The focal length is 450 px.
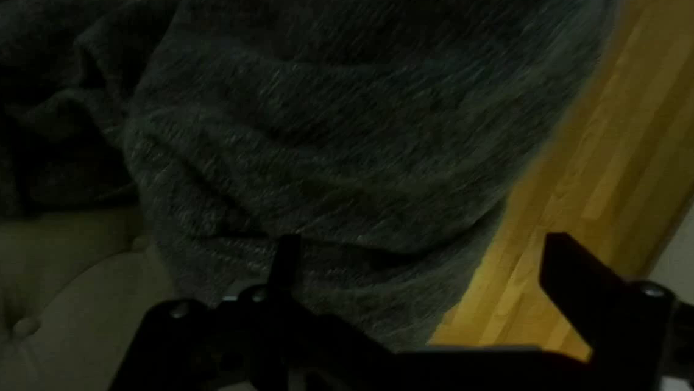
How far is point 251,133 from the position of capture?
25.2 cm

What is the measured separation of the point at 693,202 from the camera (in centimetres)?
114.5

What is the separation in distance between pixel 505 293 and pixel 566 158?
41.1cm

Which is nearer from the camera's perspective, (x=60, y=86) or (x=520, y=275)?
(x=60, y=86)

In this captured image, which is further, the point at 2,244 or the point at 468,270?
the point at 2,244

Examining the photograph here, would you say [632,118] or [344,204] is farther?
[632,118]

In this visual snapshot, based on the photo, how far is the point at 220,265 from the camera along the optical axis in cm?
28.6

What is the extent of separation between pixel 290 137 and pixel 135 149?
11.1cm

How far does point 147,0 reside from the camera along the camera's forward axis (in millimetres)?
417

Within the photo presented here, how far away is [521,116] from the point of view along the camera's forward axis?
0.855ft

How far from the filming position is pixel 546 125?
269mm

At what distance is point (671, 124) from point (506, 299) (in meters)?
0.595

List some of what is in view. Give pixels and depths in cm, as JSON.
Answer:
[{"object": "floor", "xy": [605, 160], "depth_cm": 110.0}]

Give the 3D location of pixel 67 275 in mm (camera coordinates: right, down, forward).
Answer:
(-273, 78, 433)

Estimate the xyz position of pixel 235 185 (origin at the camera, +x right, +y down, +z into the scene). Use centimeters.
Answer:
(-6.7, -0.6, 26.8)

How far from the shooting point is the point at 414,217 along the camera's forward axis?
280 mm

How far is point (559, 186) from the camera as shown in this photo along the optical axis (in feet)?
3.683

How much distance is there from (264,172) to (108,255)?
293mm
